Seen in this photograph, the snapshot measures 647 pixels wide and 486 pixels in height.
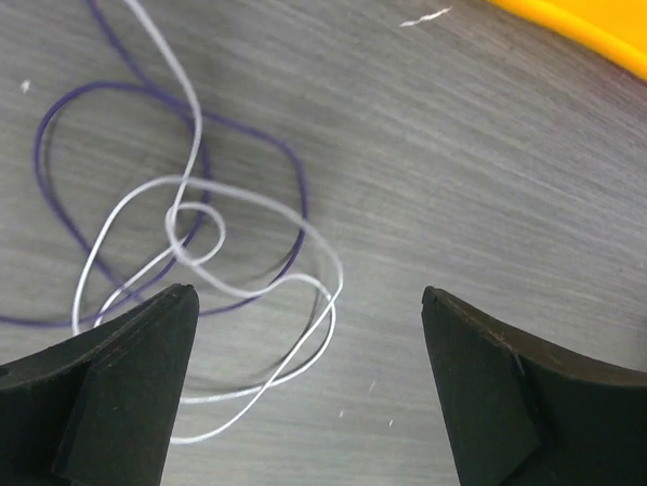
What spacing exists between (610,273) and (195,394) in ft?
0.845

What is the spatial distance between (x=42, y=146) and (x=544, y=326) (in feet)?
0.915

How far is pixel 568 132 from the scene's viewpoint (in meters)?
0.224

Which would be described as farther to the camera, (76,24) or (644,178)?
(644,178)

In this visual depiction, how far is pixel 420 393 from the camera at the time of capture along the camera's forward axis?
249mm

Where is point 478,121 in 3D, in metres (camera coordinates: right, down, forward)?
(0.075, -0.059, 0.206)

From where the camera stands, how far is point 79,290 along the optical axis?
172 millimetres

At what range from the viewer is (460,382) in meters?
0.112

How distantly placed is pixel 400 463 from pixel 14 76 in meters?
0.276

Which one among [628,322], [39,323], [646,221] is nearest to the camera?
[39,323]

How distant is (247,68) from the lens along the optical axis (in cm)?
16.7

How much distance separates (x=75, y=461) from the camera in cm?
7.3

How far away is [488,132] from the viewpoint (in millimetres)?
209

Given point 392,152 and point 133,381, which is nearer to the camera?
point 133,381

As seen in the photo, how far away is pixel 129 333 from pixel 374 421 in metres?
0.185

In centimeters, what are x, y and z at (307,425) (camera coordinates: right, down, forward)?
(-0.9, 10.0, 23.1)

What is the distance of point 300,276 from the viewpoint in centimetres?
20.2

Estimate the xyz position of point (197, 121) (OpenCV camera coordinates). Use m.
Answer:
(-0.050, -0.048, 0.168)

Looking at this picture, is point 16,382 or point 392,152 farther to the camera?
point 392,152

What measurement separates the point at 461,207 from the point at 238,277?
0.384ft

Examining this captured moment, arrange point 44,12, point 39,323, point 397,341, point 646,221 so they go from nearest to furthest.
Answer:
point 44,12 < point 39,323 < point 397,341 < point 646,221

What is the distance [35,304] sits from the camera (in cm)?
16.9

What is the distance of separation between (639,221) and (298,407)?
0.234m
